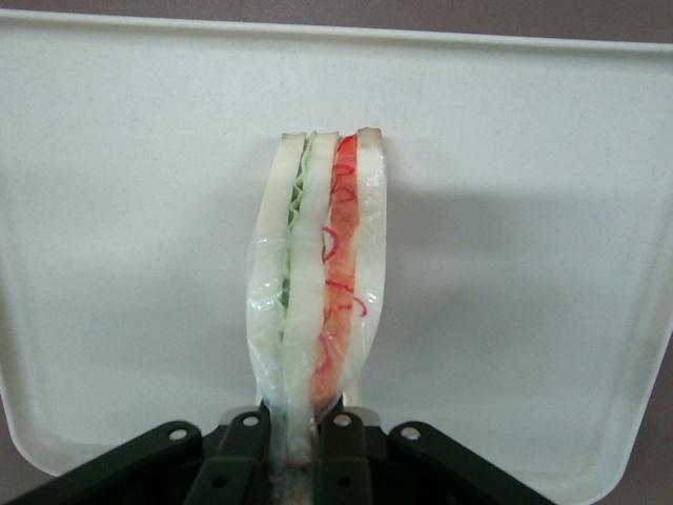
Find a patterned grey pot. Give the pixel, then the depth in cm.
I don't see a patterned grey pot.
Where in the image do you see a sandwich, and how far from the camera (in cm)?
x=315, y=284, 13 cm
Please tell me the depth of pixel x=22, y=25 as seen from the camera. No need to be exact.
19 cm
